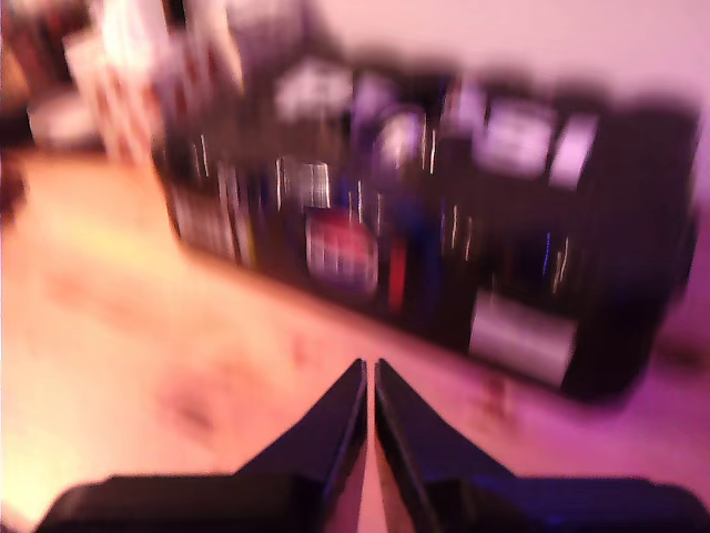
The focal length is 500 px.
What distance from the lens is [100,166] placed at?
587 millimetres

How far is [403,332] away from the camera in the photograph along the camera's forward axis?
370 mm

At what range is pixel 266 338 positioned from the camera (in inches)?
15.64

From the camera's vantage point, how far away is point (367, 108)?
1.371 ft

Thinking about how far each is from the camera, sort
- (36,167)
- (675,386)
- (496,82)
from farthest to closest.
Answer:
(36,167) → (496,82) → (675,386)

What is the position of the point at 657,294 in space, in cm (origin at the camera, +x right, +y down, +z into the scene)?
(15.7, 1.4, 26.8)

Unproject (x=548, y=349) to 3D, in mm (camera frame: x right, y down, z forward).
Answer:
(112, 48, 304)

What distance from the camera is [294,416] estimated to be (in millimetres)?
347

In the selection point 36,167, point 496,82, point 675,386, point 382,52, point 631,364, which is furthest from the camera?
point 36,167

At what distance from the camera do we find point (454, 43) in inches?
19.84

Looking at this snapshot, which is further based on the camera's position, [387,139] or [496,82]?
[496,82]

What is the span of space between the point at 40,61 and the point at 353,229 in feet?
1.878

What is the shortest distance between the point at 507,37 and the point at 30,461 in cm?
51.7

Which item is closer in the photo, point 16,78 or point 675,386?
point 675,386

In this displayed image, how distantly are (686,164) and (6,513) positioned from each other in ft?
1.613

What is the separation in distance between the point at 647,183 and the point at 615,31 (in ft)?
0.607

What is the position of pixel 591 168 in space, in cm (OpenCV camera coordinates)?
(15.4, -6.8, 33.9)

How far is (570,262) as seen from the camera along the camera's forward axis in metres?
0.280

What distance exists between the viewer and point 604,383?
30.8 centimetres

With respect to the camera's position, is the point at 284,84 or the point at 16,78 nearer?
the point at 284,84

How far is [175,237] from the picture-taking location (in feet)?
1.475

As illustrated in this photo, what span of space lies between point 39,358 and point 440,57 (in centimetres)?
44.0

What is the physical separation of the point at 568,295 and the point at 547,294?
0.036ft
